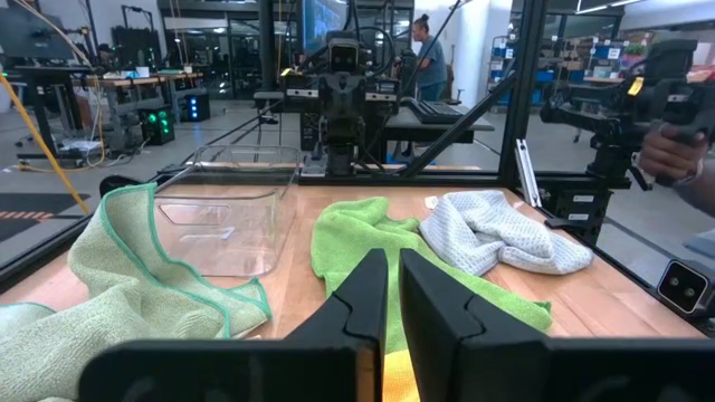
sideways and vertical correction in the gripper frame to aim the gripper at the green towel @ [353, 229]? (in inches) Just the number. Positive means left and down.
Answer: 0.8, 5.0
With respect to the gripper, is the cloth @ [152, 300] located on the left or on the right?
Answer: left
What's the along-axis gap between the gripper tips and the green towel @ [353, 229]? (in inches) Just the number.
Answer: 12.4
